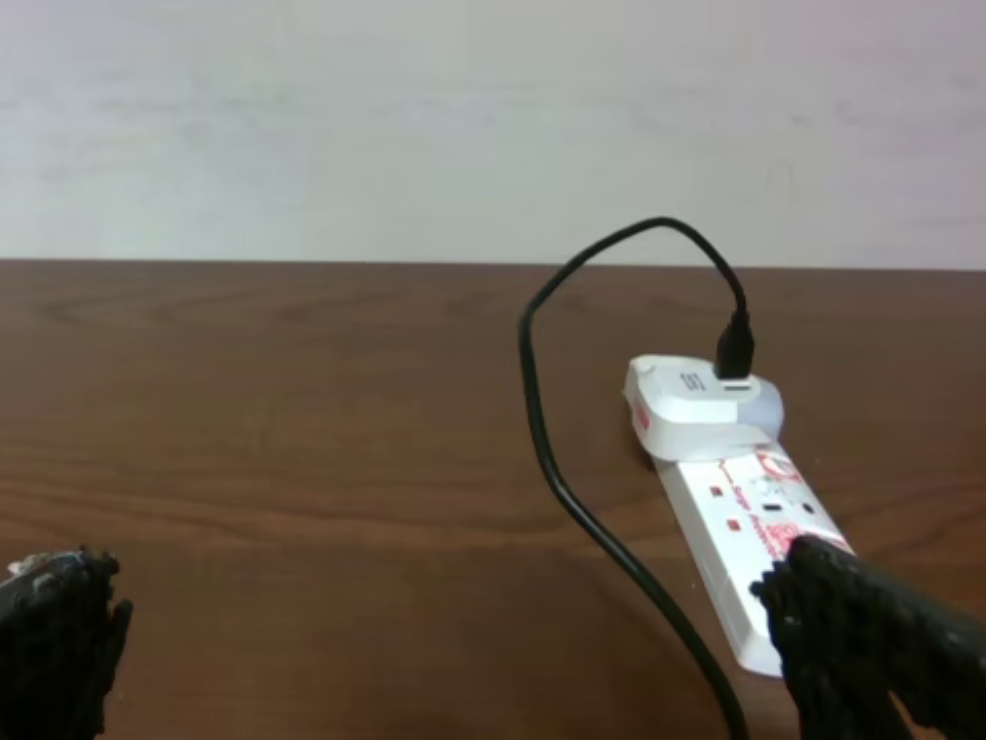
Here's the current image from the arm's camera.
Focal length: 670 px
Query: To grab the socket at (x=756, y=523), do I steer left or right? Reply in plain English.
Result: Right, judging by the image.
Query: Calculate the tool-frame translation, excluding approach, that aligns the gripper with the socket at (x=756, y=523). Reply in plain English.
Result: Shift 15.1 centimeters right and 12.0 centimeters down.
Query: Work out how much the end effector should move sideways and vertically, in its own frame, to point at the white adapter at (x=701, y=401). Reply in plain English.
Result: Move 13.6 centimeters right and 8.2 centimeters down.
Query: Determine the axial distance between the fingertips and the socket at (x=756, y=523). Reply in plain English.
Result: Close to 17.7 centimeters.
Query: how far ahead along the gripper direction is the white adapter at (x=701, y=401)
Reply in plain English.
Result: About 22.3 centimeters along the axis.
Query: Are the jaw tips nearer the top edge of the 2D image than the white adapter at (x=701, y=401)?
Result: No.
